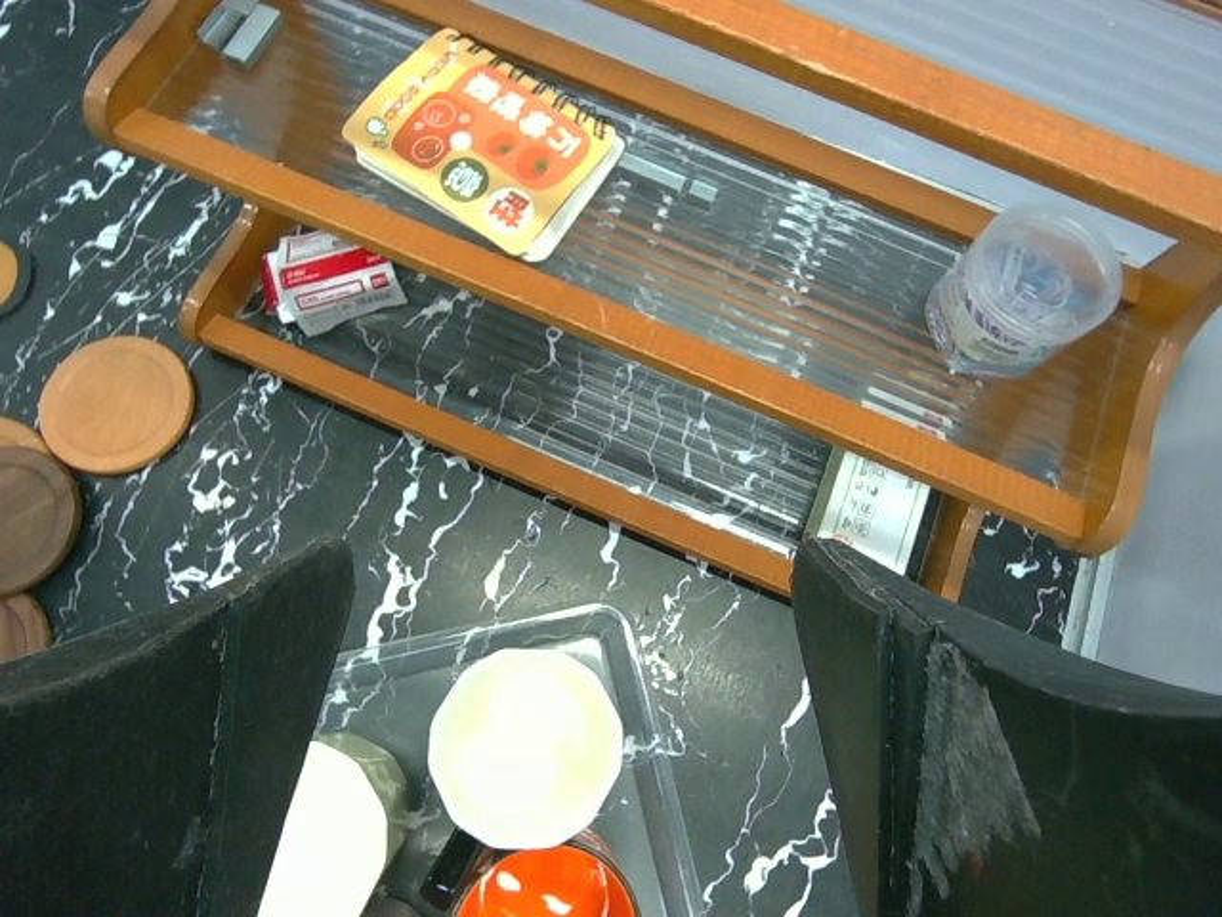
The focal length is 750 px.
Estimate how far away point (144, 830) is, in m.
0.079
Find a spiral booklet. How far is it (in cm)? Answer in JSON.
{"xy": [468, 132], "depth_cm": 34.4}
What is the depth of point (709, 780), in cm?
43.2
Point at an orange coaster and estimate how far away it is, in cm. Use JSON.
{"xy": [117, 405], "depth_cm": 46.0}
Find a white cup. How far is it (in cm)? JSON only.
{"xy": [527, 730], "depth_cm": 33.1}
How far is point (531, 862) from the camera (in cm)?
33.3
